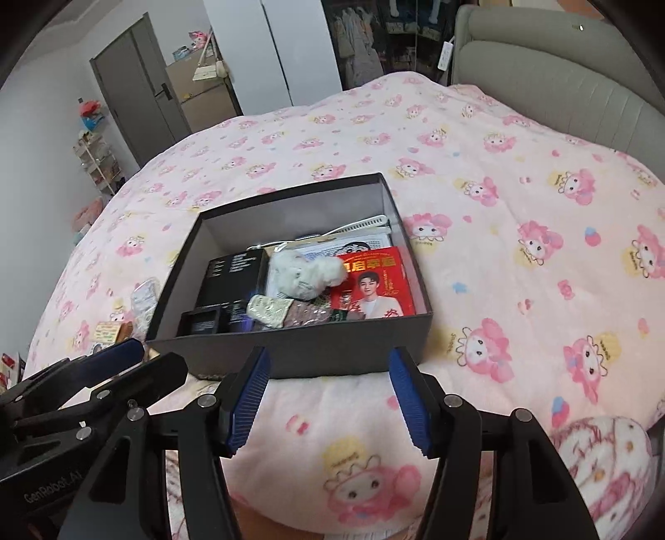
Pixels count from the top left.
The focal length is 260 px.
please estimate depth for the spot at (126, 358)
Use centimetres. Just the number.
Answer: 12.8
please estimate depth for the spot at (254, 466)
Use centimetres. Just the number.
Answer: 21.2
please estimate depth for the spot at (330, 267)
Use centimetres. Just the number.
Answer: 28.7
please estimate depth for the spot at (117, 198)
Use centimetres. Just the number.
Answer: 88.5
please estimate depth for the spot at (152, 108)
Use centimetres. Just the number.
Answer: 168.0
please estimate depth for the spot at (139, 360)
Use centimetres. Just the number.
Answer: 13.7
